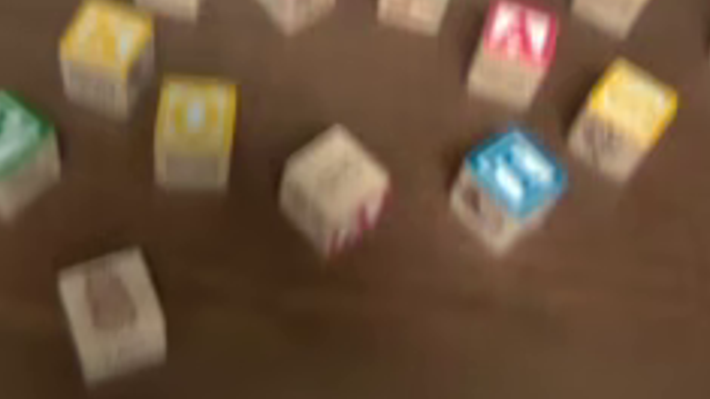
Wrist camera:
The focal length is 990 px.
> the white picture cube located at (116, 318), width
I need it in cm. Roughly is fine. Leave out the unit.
3
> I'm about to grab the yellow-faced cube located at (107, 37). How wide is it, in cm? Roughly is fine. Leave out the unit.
4
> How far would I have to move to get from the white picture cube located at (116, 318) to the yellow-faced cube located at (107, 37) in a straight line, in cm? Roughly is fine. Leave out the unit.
12
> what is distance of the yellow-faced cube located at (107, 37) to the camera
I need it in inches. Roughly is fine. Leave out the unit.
16
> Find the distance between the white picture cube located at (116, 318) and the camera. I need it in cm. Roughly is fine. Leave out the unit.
34
